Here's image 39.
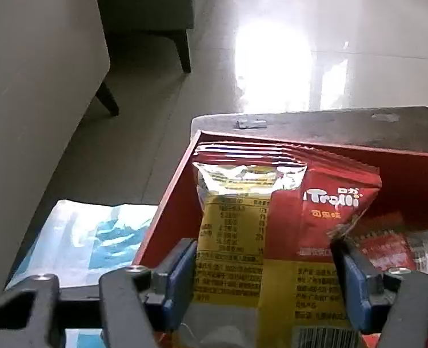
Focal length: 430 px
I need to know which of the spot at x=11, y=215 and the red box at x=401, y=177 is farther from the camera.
The spot at x=11, y=215.
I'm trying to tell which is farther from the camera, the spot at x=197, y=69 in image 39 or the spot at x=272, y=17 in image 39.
The spot at x=272, y=17 in image 39.
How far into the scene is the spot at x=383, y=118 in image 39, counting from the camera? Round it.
17 inches.
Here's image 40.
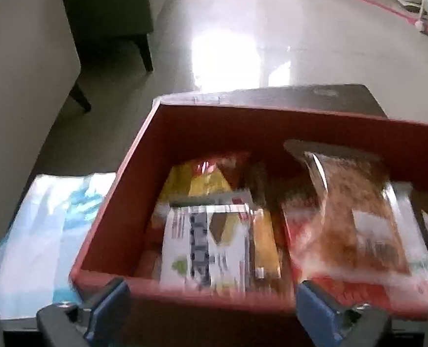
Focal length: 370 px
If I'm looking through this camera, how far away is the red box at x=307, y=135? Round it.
12 inches.
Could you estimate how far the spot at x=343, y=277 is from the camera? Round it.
8 inches.
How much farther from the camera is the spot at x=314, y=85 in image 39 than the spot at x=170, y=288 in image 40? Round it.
29 inches.
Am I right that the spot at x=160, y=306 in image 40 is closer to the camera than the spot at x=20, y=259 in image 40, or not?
Yes.
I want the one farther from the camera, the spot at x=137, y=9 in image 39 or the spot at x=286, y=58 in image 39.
The spot at x=286, y=58 in image 39.
